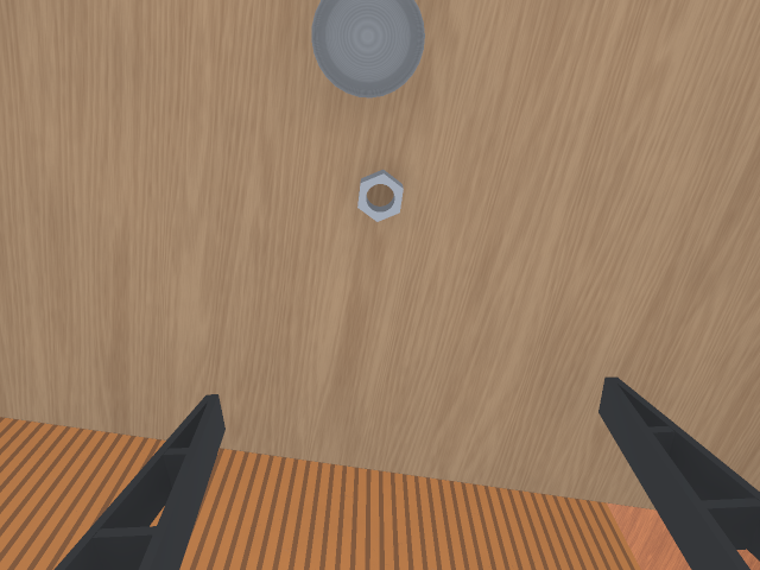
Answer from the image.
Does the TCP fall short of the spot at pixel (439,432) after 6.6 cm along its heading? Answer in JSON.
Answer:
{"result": true}
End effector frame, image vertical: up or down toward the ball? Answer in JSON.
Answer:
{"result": "up"}
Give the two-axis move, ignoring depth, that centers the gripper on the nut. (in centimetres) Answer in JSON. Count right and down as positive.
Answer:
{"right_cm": -0.4, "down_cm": -2.1}
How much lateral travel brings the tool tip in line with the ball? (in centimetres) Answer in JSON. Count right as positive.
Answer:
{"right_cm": -1.1}
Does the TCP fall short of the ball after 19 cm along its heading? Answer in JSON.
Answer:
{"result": false}
